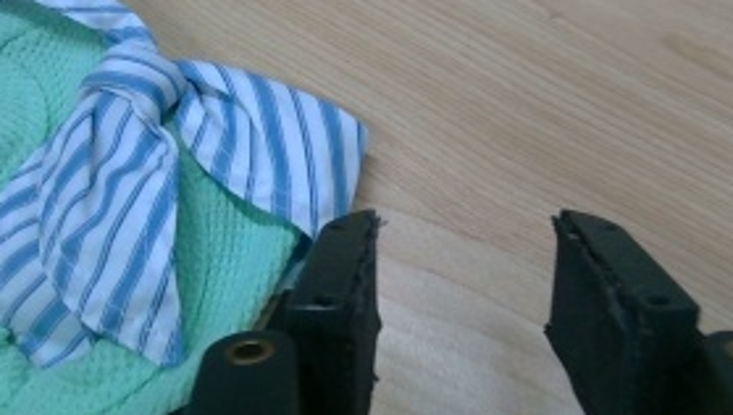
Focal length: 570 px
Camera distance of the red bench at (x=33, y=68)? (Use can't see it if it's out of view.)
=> can't see it
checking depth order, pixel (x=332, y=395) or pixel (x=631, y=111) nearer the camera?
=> Pixel (x=332, y=395).
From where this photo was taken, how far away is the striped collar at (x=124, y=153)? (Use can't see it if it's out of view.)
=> 5.9 in.
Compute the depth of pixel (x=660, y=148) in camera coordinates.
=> 6.1 in.
